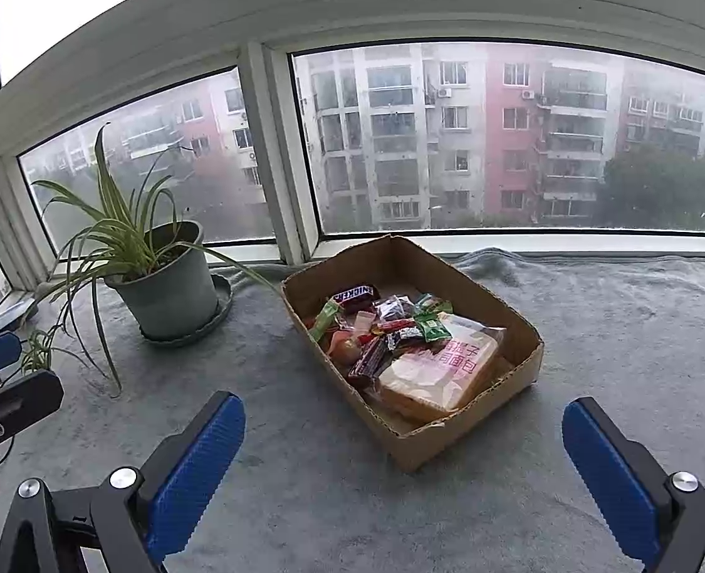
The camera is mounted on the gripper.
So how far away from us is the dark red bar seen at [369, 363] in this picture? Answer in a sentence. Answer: The dark red bar seen at [369, 363] appears at a camera distance of 0.367 metres.
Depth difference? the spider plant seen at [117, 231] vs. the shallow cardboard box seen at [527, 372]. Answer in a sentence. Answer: The spider plant seen at [117, 231] is farther from the camera than the shallow cardboard box seen at [527, 372] by 0.104 metres.
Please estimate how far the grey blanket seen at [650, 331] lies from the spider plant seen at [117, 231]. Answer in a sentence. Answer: Going straight from the grey blanket seen at [650, 331] to the spider plant seen at [117, 231] covers 0.665 metres.
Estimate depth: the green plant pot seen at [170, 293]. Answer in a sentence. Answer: The green plant pot seen at [170, 293] lies at roughly 0.441 metres from the camera.
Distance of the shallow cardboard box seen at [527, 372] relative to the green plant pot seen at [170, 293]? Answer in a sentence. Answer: The estimated distance from the shallow cardboard box seen at [527, 372] to the green plant pot seen at [170, 293] is 0.406 metres.
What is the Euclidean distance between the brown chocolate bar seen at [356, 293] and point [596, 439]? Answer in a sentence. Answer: The 3D distance between the brown chocolate bar seen at [356, 293] and point [596, 439] comes to 0.397 metres.
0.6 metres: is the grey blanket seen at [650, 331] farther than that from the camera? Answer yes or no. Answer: No
